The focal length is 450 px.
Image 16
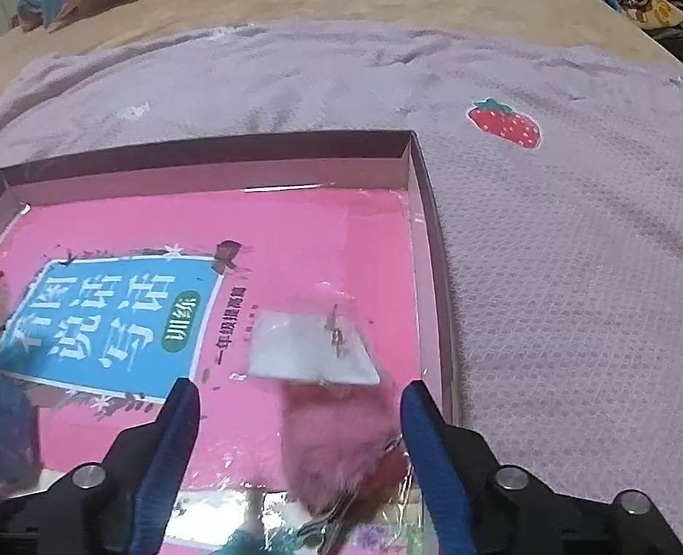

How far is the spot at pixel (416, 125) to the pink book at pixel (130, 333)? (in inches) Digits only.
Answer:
9.1
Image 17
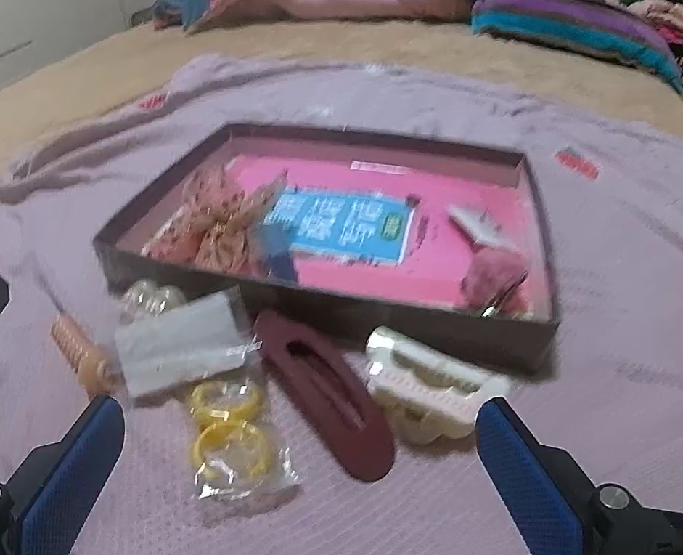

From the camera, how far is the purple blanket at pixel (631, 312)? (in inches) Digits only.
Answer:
10.6
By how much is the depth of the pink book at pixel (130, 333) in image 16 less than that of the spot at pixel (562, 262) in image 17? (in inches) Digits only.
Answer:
4.8
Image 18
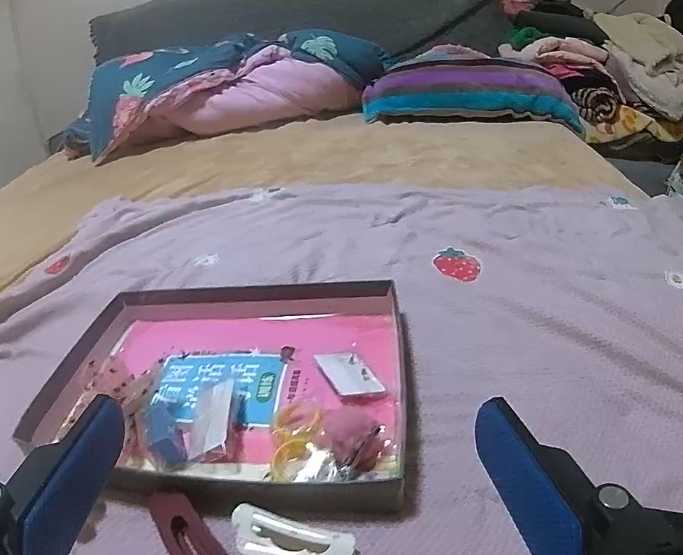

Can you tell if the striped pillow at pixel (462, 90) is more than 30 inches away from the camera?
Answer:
yes
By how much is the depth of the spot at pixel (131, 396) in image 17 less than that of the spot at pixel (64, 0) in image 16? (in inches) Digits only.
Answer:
25.7
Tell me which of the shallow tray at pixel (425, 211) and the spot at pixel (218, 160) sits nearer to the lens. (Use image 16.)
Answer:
shallow tray at pixel (425, 211)
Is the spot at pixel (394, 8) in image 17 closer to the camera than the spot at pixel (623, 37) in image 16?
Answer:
no
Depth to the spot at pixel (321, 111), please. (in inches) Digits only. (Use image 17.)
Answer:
20.8
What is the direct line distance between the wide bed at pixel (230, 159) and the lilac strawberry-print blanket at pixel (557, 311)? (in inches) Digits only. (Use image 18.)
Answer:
34.0
